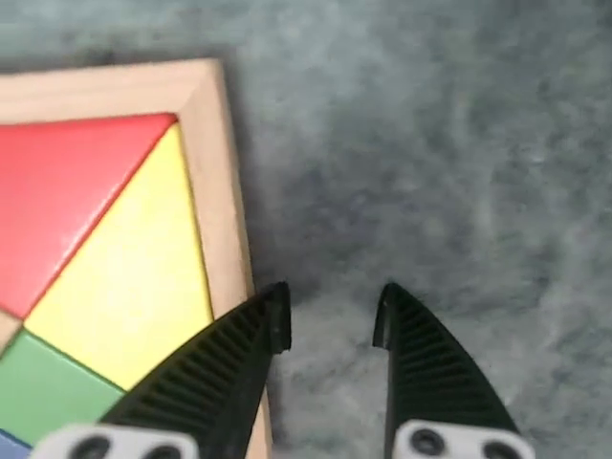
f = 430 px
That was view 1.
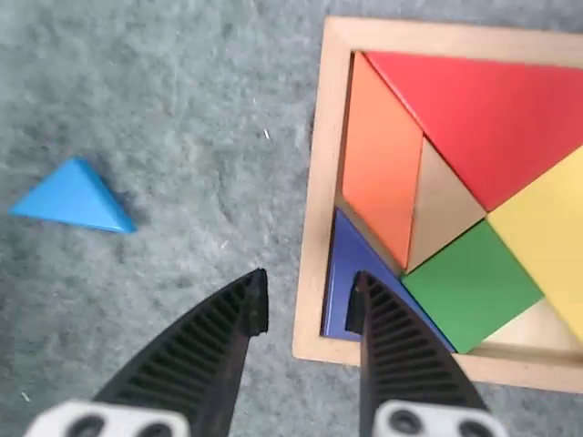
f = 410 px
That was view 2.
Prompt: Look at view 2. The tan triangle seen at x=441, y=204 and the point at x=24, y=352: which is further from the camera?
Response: Farther: the point at x=24, y=352

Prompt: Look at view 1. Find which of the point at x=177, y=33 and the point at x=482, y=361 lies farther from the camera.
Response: The point at x=482, y=361 is more distant.

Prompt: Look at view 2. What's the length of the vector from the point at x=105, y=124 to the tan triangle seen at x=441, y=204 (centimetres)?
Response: I'd say 12.7 centimeters.

